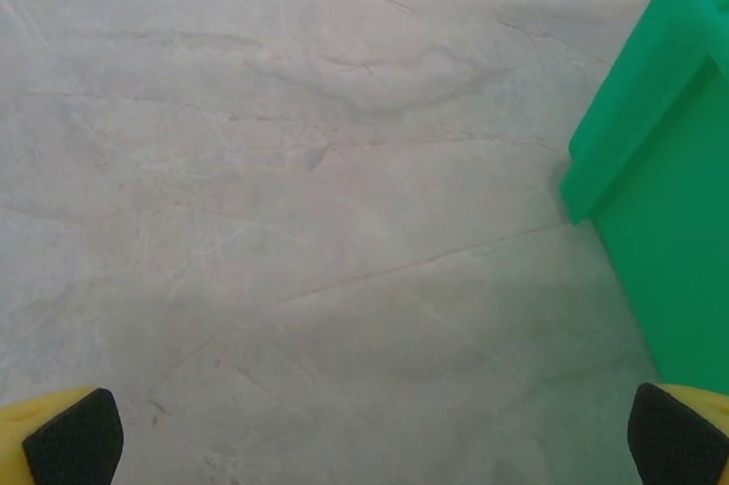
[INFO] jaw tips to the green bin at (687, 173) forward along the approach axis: 4.4 cm
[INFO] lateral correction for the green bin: right
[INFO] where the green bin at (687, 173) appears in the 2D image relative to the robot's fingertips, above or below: above
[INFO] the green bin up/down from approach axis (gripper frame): 2.9 cm up
